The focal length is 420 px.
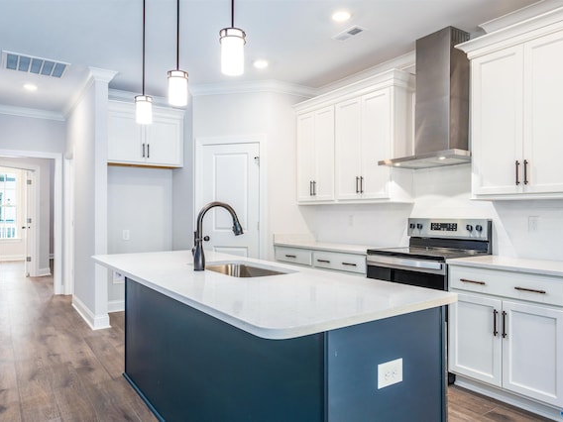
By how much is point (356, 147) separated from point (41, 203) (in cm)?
665

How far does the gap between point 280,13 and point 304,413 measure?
2639 millimetres

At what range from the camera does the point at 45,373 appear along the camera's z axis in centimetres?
314

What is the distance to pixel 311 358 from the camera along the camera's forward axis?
1.38 metres

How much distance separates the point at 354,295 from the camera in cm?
161

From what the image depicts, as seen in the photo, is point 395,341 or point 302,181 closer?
point 395,341

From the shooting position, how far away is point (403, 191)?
12.1 ft

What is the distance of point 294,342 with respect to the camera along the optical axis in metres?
1.44

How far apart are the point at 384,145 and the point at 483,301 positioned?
1595mm

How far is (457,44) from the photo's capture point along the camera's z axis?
3208 millimetres

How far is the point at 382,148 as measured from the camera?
12.1ft

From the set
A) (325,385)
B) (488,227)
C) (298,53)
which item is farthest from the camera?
(298,53)

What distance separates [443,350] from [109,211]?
14.2ft

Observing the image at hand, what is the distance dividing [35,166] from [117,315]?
4588 millimetres

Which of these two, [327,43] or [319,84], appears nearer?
[327,43]

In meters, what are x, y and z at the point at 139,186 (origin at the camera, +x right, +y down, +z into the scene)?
(-1.77, -0.30, 5.19)

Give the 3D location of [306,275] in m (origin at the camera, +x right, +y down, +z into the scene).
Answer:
(0.13, 0.33, 2.11)

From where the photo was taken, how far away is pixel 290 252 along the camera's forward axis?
434cm

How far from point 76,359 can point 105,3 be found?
2.75 m

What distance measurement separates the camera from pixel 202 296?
5.25ft

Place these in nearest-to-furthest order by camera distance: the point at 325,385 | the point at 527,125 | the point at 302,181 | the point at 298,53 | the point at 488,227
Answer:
the point at 325,385 → the point at 527,125 → the point at 488,227 → the point at 298,53 → the point at 302,181

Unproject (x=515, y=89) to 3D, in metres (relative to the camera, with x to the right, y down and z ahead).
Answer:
(1.54, -0.79, 2.72)

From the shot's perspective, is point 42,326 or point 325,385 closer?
point 325,385
